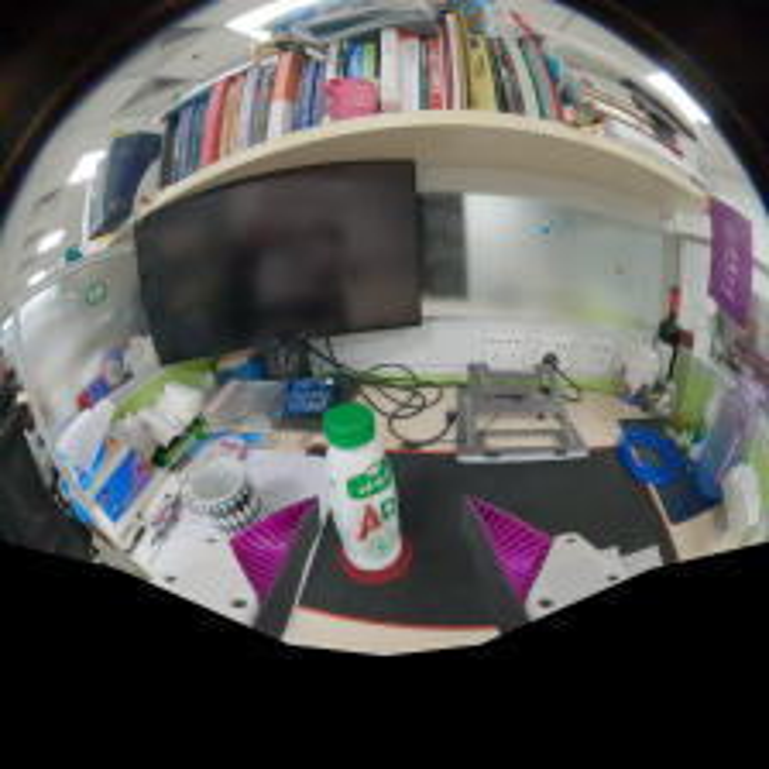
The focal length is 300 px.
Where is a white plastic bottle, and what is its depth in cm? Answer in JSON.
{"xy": [362, 485], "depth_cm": 22.7}
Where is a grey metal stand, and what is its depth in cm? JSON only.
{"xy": [478, 403], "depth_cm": 51.8}
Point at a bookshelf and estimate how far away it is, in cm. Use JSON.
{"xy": [448, 139], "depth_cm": 30.5}
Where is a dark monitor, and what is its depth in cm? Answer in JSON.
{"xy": [314, 252], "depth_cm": 48.1}
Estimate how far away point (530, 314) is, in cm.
58.7
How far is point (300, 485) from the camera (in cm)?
41.7
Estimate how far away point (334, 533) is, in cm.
34.8
